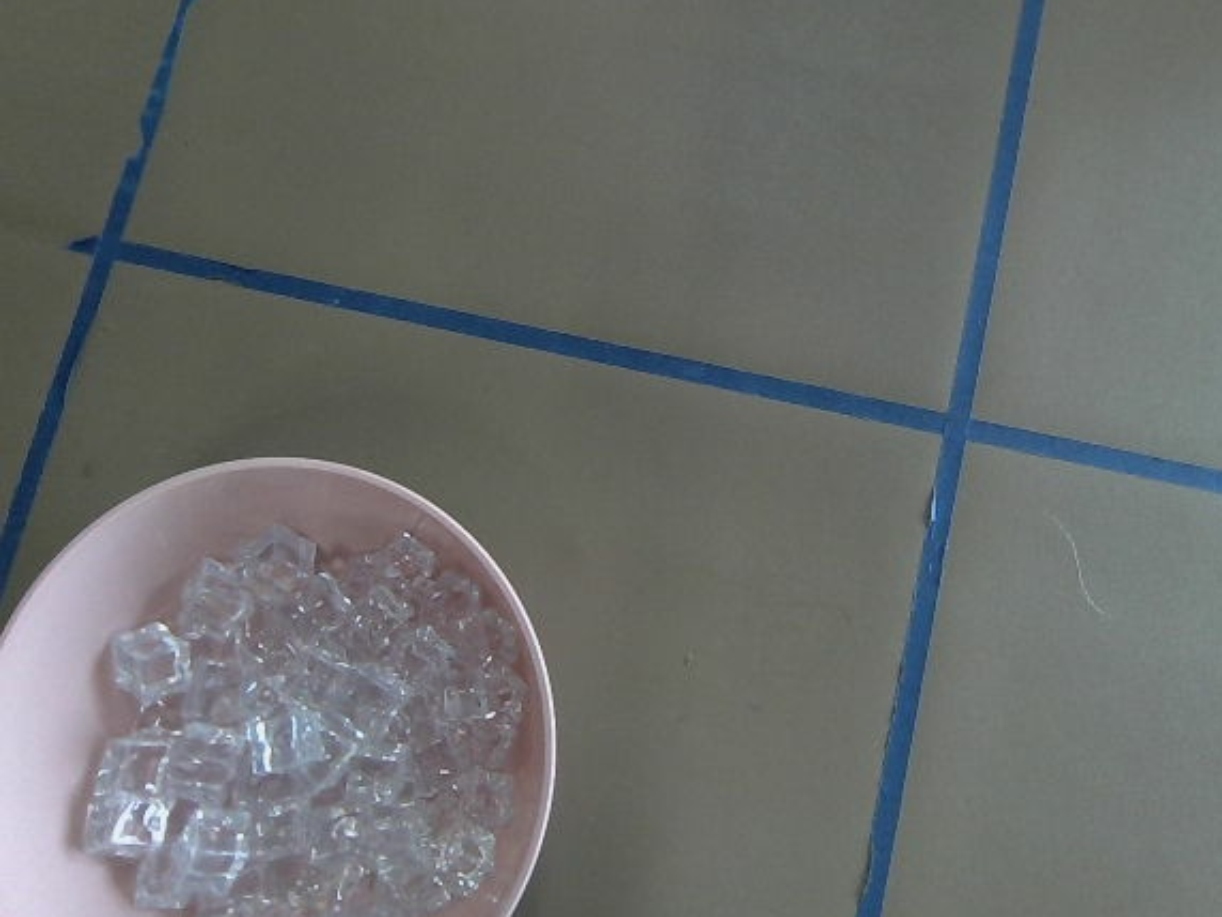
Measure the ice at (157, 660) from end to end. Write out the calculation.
Actual span ≈ 2.9 cm
Edge pixels: (116, 676), (188, 650)
Span in pixels = √((188 - 116)² + (676 - 650)²) = 77 px
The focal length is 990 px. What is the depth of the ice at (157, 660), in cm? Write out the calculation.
Distance from the camera = focal length · actual span / span in pixels = 990 · 2.9 / 77 = 37.3 cm
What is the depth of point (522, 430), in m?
0.449
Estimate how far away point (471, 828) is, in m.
0.381
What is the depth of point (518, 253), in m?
0.462
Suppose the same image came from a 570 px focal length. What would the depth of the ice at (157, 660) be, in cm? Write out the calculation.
Distance from the camera = focal length · actual span / span in pixels = 570 · 2.9 / 77 = 21.5 cm
